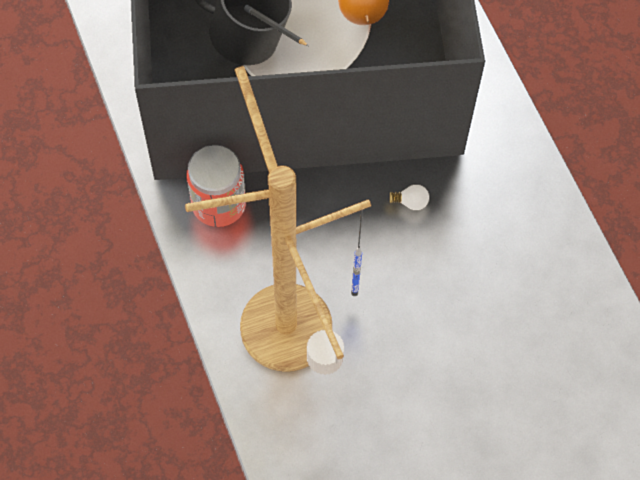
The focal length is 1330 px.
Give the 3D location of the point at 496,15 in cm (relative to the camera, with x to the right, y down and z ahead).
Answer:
(36.3, -46.2, 272.5)

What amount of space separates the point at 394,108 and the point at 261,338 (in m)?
0.32

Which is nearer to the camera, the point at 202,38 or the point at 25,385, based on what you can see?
the point at 202,38

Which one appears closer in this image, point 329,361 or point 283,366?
point 329,361

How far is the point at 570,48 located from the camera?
269.3 cm

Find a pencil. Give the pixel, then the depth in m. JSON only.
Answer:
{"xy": [274, 25], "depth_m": 1.621}

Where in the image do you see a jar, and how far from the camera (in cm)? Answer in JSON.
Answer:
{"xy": [216, 181], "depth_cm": 157.7}

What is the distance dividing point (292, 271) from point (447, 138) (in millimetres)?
346

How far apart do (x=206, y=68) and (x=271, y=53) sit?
0.359ft

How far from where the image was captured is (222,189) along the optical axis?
157.4 cm

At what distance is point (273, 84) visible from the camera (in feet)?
4.96

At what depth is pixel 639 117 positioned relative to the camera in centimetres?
262.5

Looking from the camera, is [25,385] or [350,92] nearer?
[350,92]

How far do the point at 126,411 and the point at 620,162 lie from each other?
3.476 ft

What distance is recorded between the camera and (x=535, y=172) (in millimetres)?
1701

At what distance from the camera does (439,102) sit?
1.58 meters

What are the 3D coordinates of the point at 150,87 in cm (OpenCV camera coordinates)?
(-19.1, -17.2, 149.1)

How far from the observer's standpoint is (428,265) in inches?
64.69

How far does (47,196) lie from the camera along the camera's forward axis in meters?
2.54
